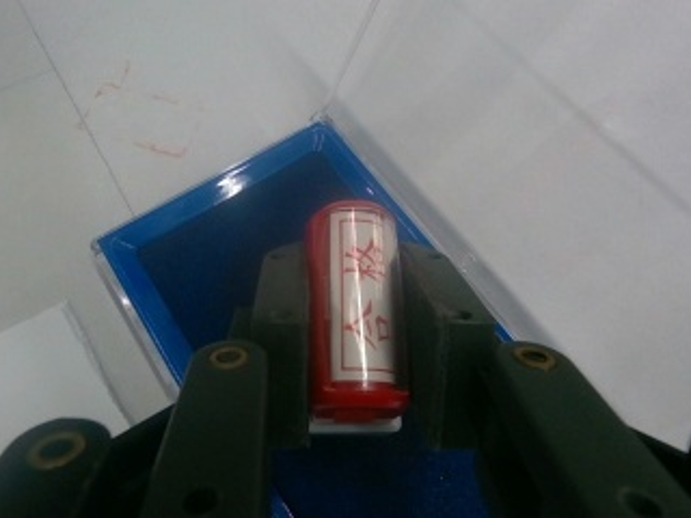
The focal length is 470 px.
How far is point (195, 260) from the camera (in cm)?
13.8
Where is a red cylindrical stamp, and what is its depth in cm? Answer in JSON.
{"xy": [359, 396], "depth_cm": 7.9}
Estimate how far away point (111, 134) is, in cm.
17.4
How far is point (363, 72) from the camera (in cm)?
19.0
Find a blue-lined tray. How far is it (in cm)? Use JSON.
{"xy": [182, 257], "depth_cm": 13.8}
